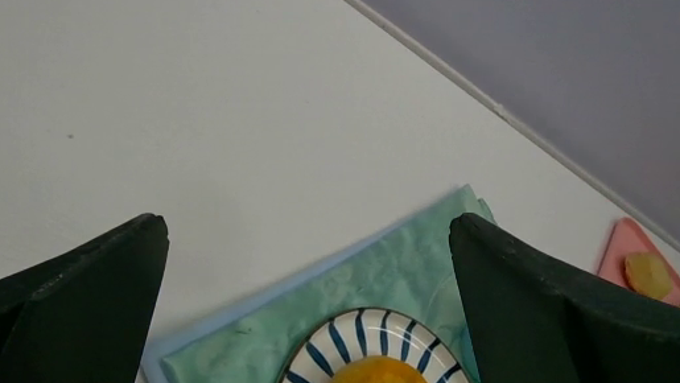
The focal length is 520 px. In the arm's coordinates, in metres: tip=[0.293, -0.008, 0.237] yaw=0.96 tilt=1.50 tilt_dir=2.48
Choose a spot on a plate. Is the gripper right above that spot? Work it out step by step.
Plate: at (355, 334)
Spot straight below the gripper: (114, 373)
Error right in the image ≈ 0.173 m
Error up in the image ≈ 0.048 m
Image right, in the arm's axes = (cos(yaw), sin(yaw)) = (cos(0.96), sin(0.96)) = (0.574, 0.819)
Image up, in the arm's axes = (-sin(yaw), cos(yaw)) = (-0.819, 0.574)
Move = error right · image right + error up · image up = 0.173 · (0.574, 0.819) + 0.048 · (-0.819, 0.574) = (0.060, 0.169) m
Target = tip + move = (0.293, -0.008) + (0.060, 0.169) = (0.353, 0.161) m
Distance to move = √(0.060² + 0.169²) = 0.179 m
Lined up (within 0.02 m)? 0.179 ≥ 0.02, so no
